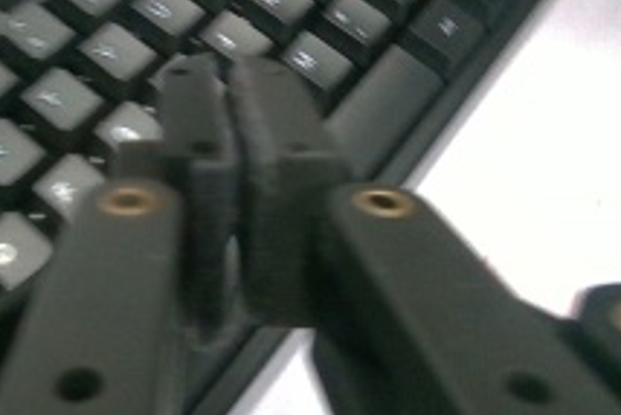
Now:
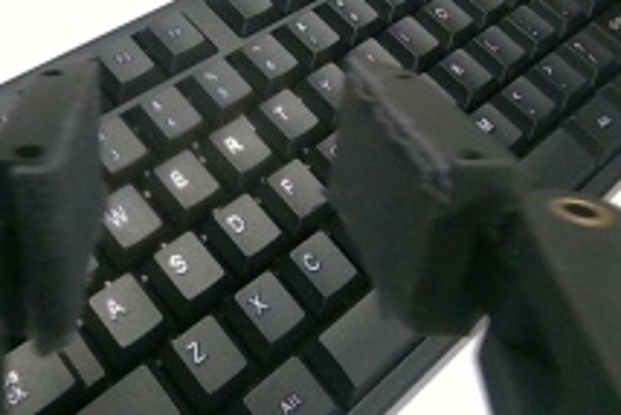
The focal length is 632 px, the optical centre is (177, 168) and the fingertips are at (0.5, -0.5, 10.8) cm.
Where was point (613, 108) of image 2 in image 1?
[457, 9]
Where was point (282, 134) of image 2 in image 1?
[55, 127]
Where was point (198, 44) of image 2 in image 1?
out of view
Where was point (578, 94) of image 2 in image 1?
[416, 0]
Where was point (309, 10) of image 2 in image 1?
out of view
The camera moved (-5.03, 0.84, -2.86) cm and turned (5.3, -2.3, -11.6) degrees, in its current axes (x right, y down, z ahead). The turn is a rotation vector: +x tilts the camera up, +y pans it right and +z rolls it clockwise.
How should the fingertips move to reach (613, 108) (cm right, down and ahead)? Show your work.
Match in image 1: (457, 9)
Lens distortion: small
Without the rotation = (457, 9) rotated by (-5.3, 2.3, 11.6) degrees = (504, 129)
Disparity in x = 504 − 613 = -109 px
Pixels from centre = 504 − 177 = 327 px
Depth = (focal length × move right − pixels from centre × move ahead) / disparity = (632 × (-5.03) − 327 × (-2.86)) / (-109) = (-3178.96 − (-935.22)) / (-109) = -2243.74 / (-109) = 20.6 cm
Right of the camera ≈ 14.4 cm
Down from the camera ≈ -2.0 cm
From the fingertips = (right, down, depth) − fingertips = (14.4, -2.0, 20.6) − (0.5, -0.5, 10.8) = (13.9, -1.5, 9.8) cm
Would the fingertips close on that exact spot? no
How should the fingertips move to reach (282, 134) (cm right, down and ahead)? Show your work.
Match in image 1: (55, 127)
Lens distortion: small
Without the rotation = (55, 127) rotated by (-5.3, 2.3, 11.6) degrees = (86, 164)
Disparity in x = 86 − 282 = -196 px
Pixels from centre = 86 − 177 = -91 px
Depth = (focal length × move right − pixels from centre × move ahead) / disparity = (632 × (-5.03) − (-91) × (-2.86)) / (-196) = (-3178.96 − 260.26) / (-196) = -3439.22 / (-196) = 17.5 cm
Right of the camera = (x − centre x) × depth / focal length = (282 − 177) × 17.5 / 632 = 2.9 cm
Down from the camera = (y − centre y) × depth / focal length = (134 − 168) × 17.5 / 632 = -0.9 cm
From the fingertips = (right, down, depth) − fingertips = (2.9, -0.9, 17.5) − (0.5, -0.5, 10.8) = (2.4, -0.4, 6.7) cm
Would the fingertips close on that exact spot? no
